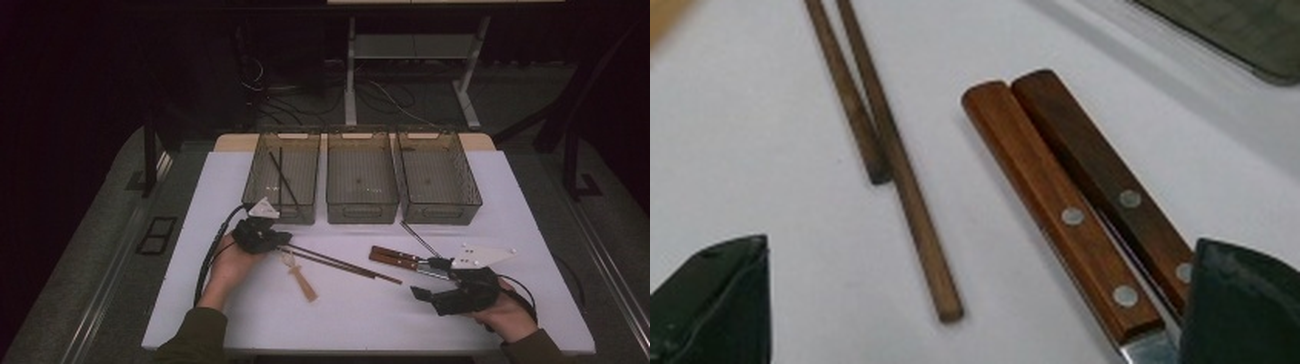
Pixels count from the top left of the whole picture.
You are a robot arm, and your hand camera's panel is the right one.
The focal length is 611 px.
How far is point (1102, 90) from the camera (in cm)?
20.8
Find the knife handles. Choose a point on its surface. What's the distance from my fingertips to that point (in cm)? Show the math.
Where the fingertips would meet: at (964, 262), depth ≈ 11.2 cm
Knife handles: at (1074, 197), depth ≈ 16.9 cm
Ahead = object depth − fingertip depth = 16.9 − 11.2 = 5.7 cm
Right of the fingertips ≈ 3.5 cm
Down from the fingertips ≈ -1.5 cm
Total distance = √(ahead² + right² + down²) = √(5.7² + 3.5² + (-1.5)²) = 6.9 cm
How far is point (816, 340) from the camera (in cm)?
16.0
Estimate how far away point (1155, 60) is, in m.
0.216
